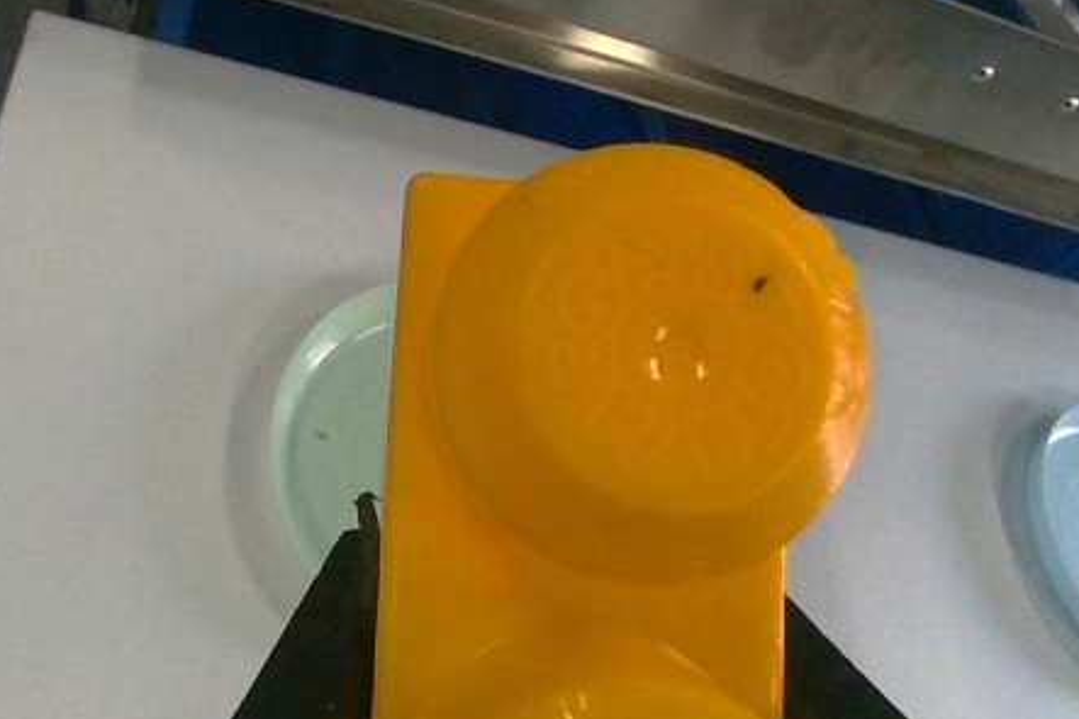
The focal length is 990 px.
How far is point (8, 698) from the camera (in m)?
0.344
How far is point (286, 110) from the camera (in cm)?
50.5
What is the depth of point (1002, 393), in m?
0.598
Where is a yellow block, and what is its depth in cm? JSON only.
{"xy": [629, 393], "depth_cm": 6.0}
